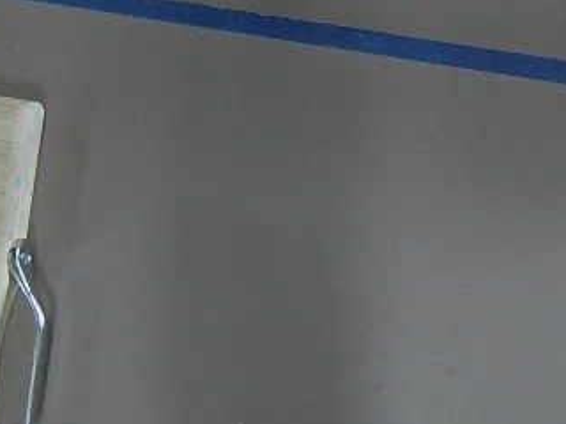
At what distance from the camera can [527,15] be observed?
33.9cm

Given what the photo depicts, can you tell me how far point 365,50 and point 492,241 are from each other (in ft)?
0.330

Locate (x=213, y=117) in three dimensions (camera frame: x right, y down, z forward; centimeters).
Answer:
(-3.1, -4.2, 36.6)

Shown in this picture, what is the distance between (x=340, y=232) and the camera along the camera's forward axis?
0.362 metres

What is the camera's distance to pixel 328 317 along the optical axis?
14.44 inches

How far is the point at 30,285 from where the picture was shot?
384mm

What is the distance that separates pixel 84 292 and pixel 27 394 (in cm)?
5.4

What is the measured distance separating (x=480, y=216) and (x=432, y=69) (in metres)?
0.068

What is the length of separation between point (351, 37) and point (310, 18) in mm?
20

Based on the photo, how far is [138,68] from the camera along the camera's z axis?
0.369 metres

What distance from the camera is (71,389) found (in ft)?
1.276

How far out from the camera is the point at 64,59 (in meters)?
0.374

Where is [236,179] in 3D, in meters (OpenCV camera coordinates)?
(-0.021, -0.015, 0.367)

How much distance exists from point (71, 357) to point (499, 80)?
228 millimetres

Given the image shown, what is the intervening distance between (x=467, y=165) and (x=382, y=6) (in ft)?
0.258

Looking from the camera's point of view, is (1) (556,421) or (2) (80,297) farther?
(2) (80,297)

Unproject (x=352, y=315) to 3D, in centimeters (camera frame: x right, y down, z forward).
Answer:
(3.1, 4.6, 36.5)

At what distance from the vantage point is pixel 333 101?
35.7 centimetres

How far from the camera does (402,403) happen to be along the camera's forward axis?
36.5 cm

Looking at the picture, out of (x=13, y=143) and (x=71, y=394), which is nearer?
(x=13, y=143)
